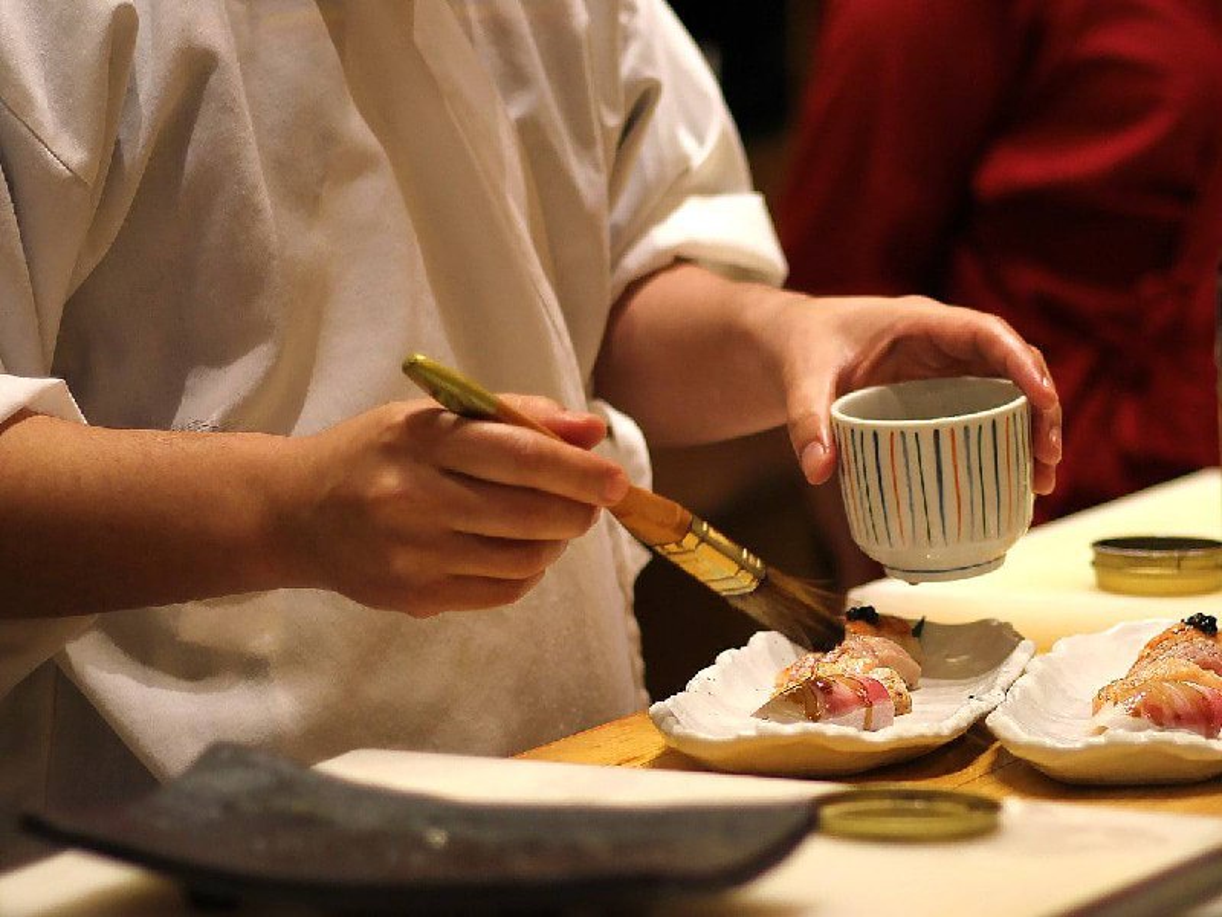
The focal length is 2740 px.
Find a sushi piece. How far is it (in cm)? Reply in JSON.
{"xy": [851, 676], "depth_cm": 98.8}
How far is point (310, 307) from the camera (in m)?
1.118
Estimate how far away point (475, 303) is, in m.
1.186
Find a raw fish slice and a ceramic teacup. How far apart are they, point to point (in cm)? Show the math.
Raw fish slice: at (833, 702), depth ≈ 97.4 cm
Ceramic teacup: at (935, 474), depth ≈ 105.1 cm
Offset across the image ≈ 9.2 cm
Depth offset = 105.1 - 97.4 = 7.7 cm
Distance = sqrt(offset across the image^2 + depth offset^2) = sqrt(9.2^2 + 7.7^2) = 12.0 cm
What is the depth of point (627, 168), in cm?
127.8
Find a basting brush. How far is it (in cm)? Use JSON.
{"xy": [672, 531], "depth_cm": 99.9}
